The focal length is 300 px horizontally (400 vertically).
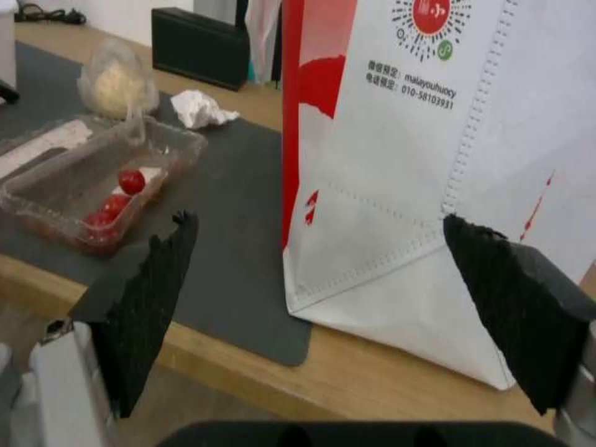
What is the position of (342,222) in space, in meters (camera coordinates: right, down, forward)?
(0.033, 0.000, 0.226)

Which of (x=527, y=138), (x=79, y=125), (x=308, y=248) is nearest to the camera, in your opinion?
(x=527, y=138)

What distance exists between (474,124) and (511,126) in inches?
0.81

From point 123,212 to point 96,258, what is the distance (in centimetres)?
4.1

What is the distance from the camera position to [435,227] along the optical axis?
21.0cm

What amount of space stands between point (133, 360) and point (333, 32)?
183mm

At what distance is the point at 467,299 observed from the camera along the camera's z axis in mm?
228

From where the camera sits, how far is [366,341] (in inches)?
10.72

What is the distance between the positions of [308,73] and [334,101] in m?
0.030

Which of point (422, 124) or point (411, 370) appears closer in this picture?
point (422, 124)

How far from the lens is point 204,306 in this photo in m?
0.259

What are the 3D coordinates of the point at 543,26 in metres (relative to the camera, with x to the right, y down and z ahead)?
(0.135, -0.081, 0.165)

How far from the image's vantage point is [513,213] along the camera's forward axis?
0.197 m

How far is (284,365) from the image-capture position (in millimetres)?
238

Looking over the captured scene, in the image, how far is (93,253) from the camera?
0.880ft

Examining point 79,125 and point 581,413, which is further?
point 79,125

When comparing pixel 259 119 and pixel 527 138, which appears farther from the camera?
pixel 259 119

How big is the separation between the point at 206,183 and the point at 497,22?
1.077 ft

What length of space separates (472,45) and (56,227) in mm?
317

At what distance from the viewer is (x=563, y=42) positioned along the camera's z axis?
0.165 m

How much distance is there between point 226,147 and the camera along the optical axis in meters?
0.483

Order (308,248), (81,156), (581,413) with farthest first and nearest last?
(81,156) → (308,248) → (581,413)

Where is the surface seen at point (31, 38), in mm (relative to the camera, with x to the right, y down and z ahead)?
(-565, -295, 639)
